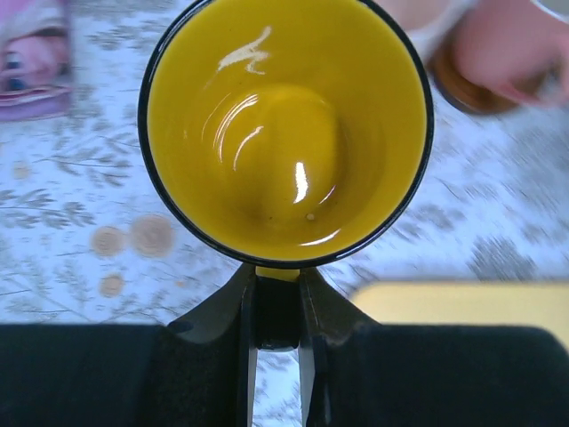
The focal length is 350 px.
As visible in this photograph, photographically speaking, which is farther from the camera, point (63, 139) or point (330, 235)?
point (63, 139)

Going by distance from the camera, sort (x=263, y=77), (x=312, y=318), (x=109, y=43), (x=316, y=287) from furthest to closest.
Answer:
(x=109, y=43)
(x=263, y=77)
(x=316, y=287)
(x=312, y=318)

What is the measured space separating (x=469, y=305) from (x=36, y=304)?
1.225 ft

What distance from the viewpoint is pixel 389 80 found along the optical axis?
112 mm

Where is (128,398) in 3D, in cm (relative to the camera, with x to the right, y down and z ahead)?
(-1.7, 1.9, 3.6)

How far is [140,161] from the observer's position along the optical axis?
312mm

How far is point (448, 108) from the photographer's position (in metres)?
0.319

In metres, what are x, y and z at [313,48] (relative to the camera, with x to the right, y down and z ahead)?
(0.009, -0.060, 0.122)

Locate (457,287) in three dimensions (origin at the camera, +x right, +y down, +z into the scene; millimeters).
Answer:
(146, 59, 294)

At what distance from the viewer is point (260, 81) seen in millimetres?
137

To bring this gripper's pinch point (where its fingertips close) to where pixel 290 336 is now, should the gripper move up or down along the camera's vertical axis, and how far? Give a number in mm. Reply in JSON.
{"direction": "down", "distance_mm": 22}

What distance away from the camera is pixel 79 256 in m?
0.301

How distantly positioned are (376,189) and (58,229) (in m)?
0.299

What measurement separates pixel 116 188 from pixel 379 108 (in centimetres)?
26.4

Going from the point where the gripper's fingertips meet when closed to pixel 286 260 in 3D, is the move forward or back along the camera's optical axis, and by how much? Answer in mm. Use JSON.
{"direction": "back", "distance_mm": 47}

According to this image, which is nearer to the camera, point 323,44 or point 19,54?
point 323,44

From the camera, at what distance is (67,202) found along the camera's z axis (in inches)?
12.09

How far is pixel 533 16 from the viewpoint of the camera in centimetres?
21.8

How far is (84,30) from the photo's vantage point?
1.076 feet

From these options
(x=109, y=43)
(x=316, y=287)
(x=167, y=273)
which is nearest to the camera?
(x=316, y=287)

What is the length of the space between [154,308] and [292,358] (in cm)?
12.6

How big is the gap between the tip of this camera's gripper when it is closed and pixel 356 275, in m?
0.167

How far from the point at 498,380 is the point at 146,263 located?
306 mm

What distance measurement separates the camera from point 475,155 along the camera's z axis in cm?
31.4

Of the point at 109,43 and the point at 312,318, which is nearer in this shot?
the point at 312,318

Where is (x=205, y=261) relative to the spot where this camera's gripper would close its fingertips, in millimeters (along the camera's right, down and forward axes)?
(-67, 18, 152)

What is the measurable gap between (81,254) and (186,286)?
0.319 ft
